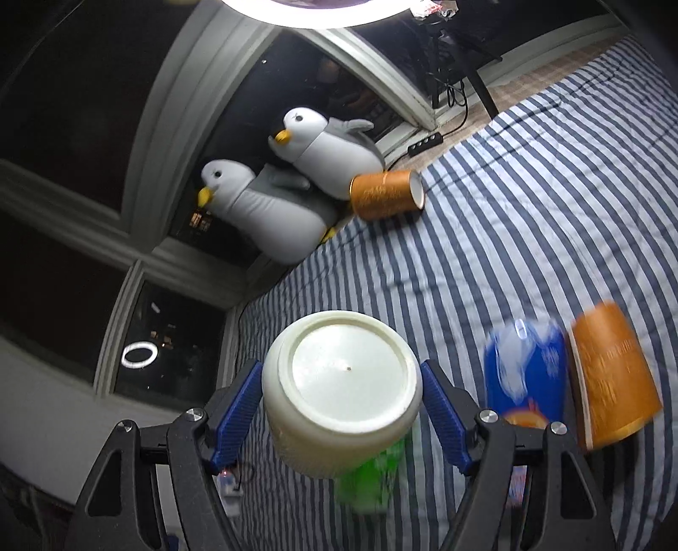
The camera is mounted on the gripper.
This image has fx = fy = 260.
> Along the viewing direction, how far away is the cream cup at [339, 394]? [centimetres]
8.8 cm.
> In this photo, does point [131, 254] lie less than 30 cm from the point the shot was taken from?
No.
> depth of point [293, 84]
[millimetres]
351 mm.
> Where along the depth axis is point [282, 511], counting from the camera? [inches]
13.0 in.
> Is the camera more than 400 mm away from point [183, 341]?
Yes.
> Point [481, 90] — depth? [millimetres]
243 mm.
